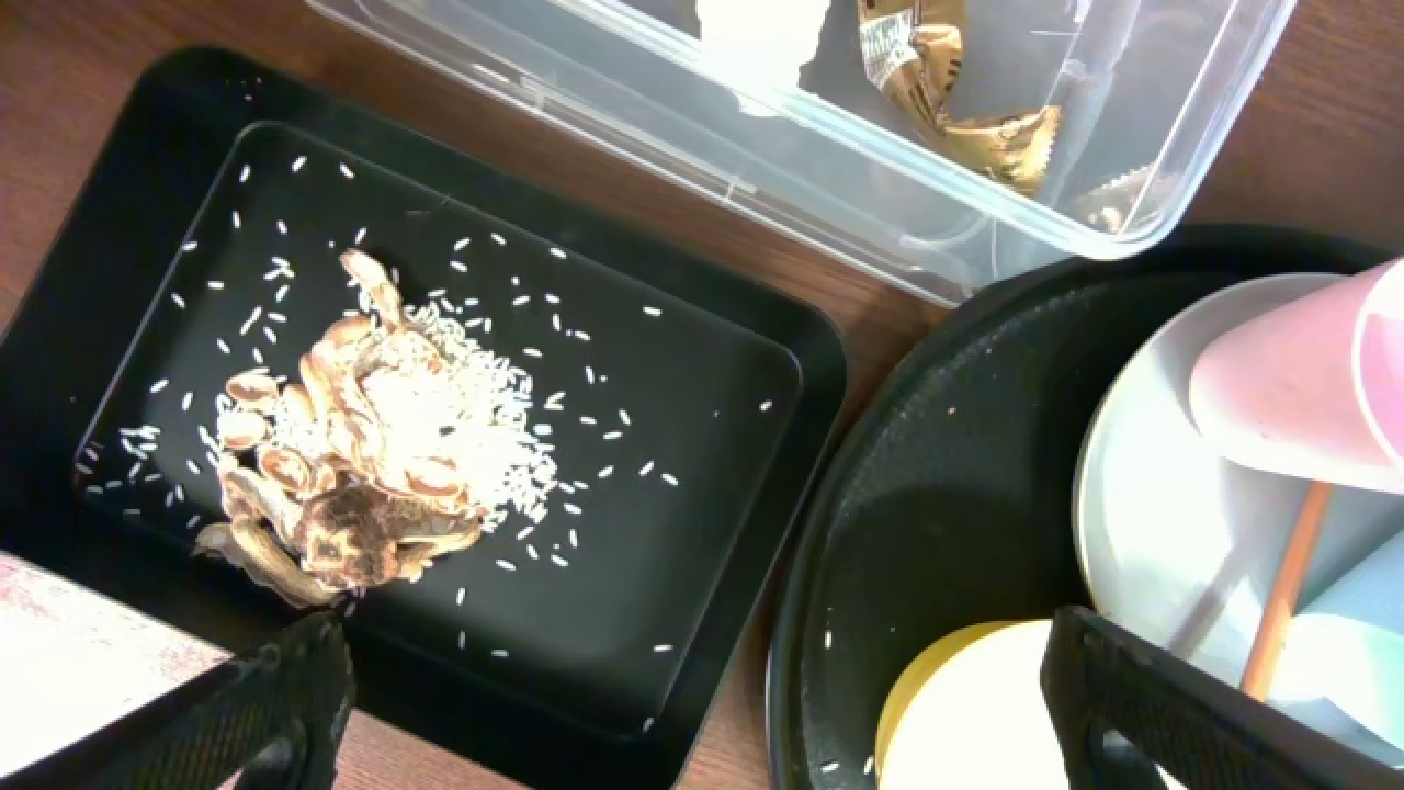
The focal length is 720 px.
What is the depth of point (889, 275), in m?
0.290
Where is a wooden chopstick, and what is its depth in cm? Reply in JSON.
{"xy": [1280, 606], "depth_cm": 28.3}
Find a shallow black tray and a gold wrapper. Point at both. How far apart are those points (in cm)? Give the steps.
Shallow black tray: pixel (937, 556), depth ~ 28.5 cm
Gold wrapper: pixel (997, 150), depth ~ 25.6 cm
Difference in the image plane ~ 15.3 cm
Depth difference = 28.5 - 25.6 = 2.9 cm
Total distance = sqrt(difference in the image plane**2 + depth difference**2) = sqrt(15.3**2 + 2.9**2) = 15.6 cm
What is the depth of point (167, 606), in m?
0.246
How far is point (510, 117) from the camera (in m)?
0.292
